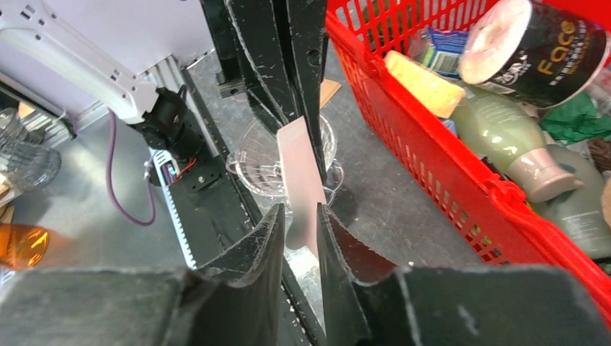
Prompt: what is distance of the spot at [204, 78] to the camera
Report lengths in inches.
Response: 27.9 inches

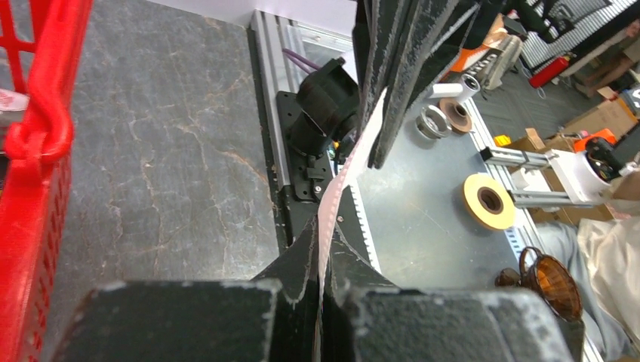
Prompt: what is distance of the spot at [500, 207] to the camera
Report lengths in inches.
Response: 25.1 inches

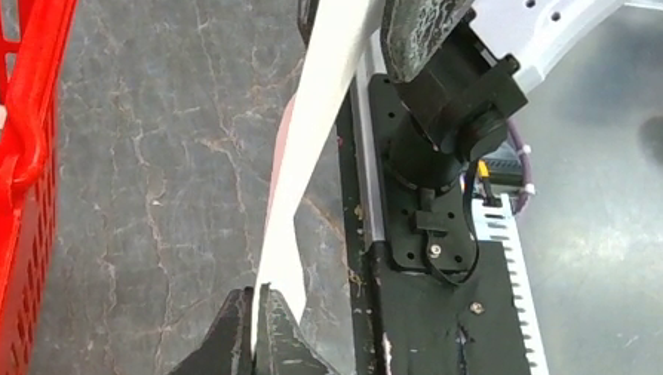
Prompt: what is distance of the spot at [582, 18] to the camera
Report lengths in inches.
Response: 16.8 inches

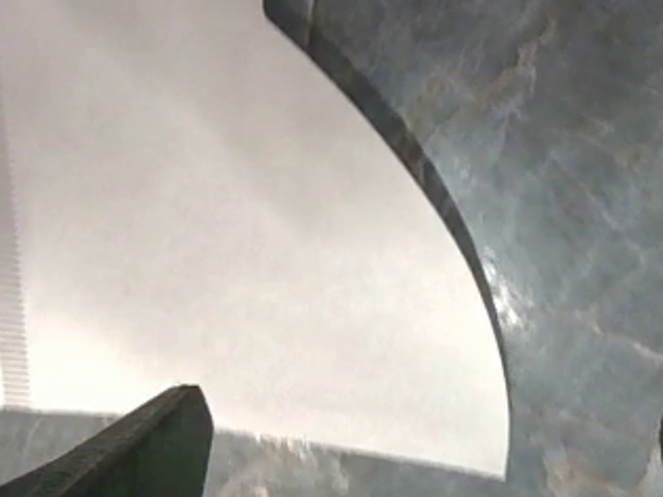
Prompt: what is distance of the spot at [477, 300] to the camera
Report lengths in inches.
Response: 7.2 inches

